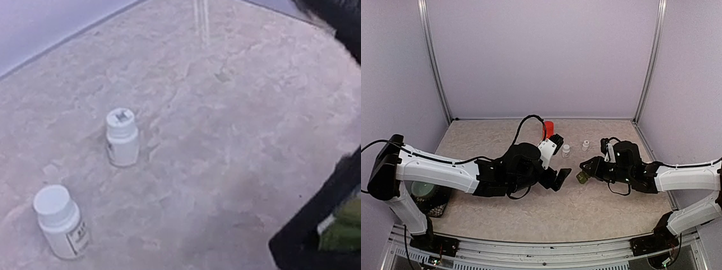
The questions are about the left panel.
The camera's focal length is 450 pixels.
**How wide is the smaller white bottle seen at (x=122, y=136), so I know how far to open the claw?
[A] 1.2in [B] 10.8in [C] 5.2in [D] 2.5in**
[A] 1.2in

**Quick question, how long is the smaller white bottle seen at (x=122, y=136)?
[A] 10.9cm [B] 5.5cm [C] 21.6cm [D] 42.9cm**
[B] 5.5cm

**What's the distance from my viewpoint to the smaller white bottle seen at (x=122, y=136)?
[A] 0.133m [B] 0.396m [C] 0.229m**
[B] 0.396m

